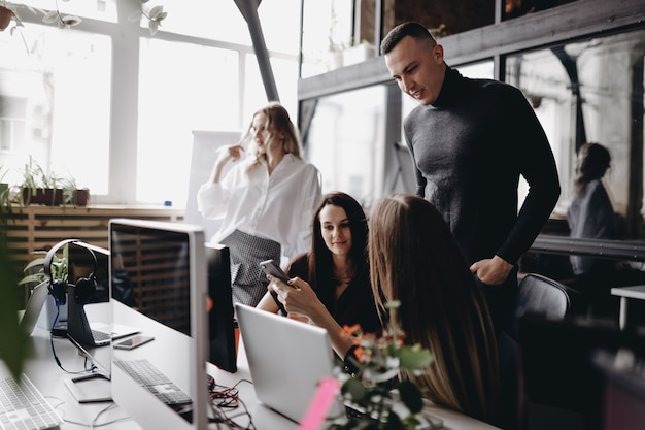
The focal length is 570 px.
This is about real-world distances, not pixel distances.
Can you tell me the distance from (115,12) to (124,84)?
0.56 metres

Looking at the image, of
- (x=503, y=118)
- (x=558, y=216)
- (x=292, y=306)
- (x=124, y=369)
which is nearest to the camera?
(x=124, y=369)

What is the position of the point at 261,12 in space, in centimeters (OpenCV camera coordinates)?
(-54, -179, 505)

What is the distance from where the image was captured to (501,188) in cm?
194

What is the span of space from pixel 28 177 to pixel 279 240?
1.98m

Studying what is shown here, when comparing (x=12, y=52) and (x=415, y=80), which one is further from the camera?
(x=415, y=80)

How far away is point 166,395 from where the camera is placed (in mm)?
1024

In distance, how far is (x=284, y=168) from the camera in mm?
2986

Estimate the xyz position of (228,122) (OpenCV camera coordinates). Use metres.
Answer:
(-0.85, -0.84, 5.13)

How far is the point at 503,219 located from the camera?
197cm

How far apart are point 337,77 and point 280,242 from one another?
164cm

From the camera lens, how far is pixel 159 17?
1432 millimetres

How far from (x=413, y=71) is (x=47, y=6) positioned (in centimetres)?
299

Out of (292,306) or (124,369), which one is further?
(292,306)

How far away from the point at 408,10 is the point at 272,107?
2.18 meters

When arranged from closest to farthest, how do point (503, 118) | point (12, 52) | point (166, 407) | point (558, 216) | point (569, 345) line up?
point (12, 52) < point (569, 345) < point (166, 407) < point (503, 118) < point (558, 216)

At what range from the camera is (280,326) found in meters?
1.01

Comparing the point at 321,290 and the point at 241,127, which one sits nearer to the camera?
the point at 321,290

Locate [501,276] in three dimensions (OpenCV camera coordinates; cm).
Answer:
(58, 20, 185)

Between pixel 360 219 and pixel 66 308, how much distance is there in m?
1.03

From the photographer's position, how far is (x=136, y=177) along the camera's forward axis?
15.4 ft

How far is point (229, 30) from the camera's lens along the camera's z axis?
16.5 feet

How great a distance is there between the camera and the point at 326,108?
4.38m
